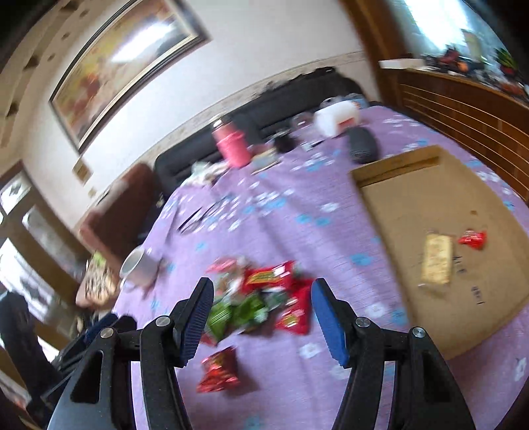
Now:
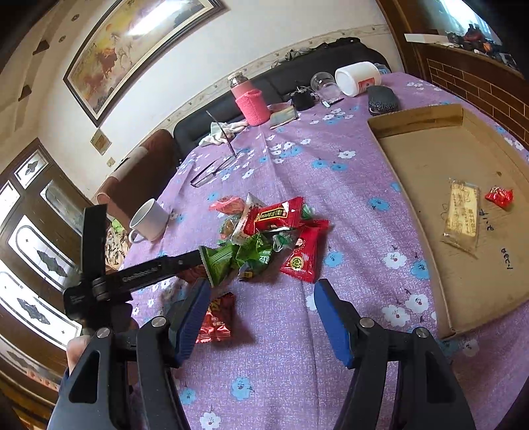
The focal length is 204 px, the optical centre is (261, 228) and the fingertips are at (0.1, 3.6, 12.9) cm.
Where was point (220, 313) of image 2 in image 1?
[226, 366]
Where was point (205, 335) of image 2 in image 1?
[213, 385]
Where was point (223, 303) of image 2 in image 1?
[226, 355]
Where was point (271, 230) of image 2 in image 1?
[265, 290]
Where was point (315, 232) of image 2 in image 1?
[305, 291]
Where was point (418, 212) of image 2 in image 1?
[396, 264]
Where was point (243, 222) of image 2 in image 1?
[237, 282]
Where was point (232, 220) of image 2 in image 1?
[225, 277]
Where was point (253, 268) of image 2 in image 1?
[251, 325]
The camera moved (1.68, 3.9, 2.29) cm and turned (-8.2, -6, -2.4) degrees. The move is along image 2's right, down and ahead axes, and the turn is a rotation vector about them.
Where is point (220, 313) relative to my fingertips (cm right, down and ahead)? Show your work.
Same point in image 1: (226, 366)
Lens distortion: too large to triangulate
Depth by eye ≈ 18.4 cm
Right of the camera ≈ -4.0 cm
Down from the camera ≈ 8.4 cm
Offset = (right, down, depth) - fingertips = (-4.0, 8.4, 18.4) - (0.1, 3.6, 12.9) = (-4.1, 4.8, 5.5) cm
Would the fingertips close on that exact spot? no
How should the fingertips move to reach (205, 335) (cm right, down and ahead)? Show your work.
Same point in image 1: (213, 385)
Lens distortion: too large to triangulate
Depth by eye ≈ 16.9 cm
Right of the camera ≈ -5.3 cm
Down from the camera ≈ 10.2 cm
Offset = (right, down, depth) - fingertips = (-5.3, 10.2, 16.9) - (0.1, 3.6, 12.9) = (-5.4, 6.6, 4.0) cm
Would the fingertips close on that exact spot? no
